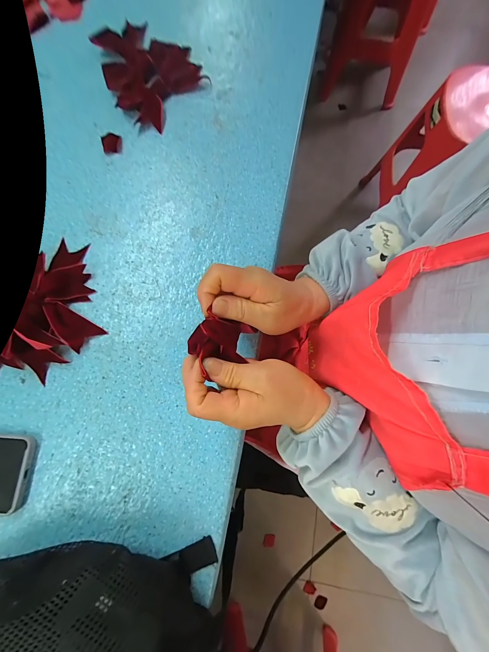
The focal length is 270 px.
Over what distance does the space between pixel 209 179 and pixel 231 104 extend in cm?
13.6

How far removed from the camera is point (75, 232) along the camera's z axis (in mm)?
357

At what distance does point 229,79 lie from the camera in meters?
0.421

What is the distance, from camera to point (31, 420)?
12.03 inches

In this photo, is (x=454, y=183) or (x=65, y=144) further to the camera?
(x=65, y=144)

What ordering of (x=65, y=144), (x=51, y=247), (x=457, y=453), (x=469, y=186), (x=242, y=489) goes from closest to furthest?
1. (x=457, y=453)
2. (x=469, y=186)
3. (x=51, y=247)
4. (x=65, y=144)
5. (x=242, y=489)

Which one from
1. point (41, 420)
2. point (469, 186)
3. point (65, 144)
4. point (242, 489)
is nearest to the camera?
point (469, 186)

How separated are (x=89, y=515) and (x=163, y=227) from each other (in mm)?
349

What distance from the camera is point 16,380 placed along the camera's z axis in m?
0.315

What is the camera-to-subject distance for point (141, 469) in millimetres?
296

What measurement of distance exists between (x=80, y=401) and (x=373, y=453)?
1.041 feet

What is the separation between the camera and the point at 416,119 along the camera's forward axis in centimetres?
82.9

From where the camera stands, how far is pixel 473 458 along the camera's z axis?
165 millimetres

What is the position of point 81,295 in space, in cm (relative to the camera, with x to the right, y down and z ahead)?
(-20.6, -3.8, 33.6)

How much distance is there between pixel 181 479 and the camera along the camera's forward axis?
29.4 cm

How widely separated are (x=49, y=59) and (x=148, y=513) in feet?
2.260

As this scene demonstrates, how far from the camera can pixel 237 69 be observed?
425 millimetres

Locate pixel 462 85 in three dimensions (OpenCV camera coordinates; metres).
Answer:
(0.564, -0.621, 0.689)

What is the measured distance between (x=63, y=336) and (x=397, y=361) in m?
0.346

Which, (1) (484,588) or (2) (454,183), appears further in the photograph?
(2) (454,183)

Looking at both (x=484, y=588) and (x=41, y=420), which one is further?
(x=41, y=420)

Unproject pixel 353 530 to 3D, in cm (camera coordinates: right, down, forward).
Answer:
(10.1, 19.0, 24.8)
